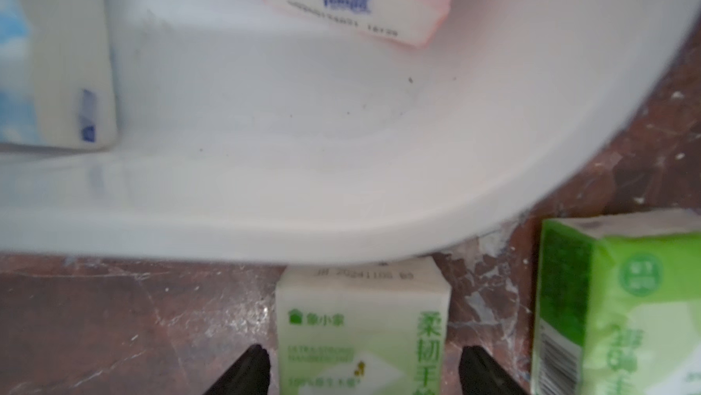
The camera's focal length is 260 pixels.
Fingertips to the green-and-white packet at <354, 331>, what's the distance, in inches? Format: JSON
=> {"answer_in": 0.9}
